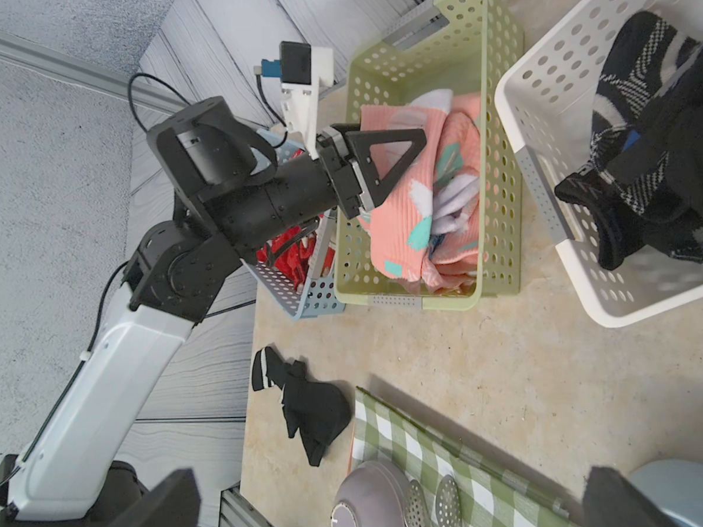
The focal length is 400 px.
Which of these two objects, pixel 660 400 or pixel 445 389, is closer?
pixel 660 400

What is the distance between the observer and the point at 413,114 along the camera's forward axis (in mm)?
380

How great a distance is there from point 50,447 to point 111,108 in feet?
1.95

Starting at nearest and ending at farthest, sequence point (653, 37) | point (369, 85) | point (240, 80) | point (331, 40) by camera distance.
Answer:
1. point (653, 37)
2. point (369, 85)
3. point (331, 40)
4. point (240, 80)

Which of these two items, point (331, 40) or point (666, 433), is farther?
point (331, 40)

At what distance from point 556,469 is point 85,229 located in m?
0.78

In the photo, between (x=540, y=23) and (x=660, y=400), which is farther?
(x=540, y=23)

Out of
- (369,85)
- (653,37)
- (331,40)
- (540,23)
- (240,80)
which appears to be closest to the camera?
(653,37)

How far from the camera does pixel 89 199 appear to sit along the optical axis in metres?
0.73

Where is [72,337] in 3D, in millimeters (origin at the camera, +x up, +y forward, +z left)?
(-114, 724, 460)

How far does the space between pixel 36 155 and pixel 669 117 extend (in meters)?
0.84

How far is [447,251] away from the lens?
378mm

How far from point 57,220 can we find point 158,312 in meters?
0.50

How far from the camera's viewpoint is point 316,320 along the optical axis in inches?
25.83

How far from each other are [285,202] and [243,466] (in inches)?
24.89

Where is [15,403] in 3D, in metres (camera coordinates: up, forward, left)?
(-0.200, 0.683, 0.515)

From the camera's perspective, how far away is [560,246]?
0.874 ft

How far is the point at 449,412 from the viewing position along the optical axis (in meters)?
0.43

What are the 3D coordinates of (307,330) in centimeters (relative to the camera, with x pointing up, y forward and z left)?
(-10.4, 67.6, 6.8)

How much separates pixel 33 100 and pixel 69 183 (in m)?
0.13

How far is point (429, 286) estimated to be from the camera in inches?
15.08

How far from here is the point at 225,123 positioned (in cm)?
31.6

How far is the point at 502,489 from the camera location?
0.35 m
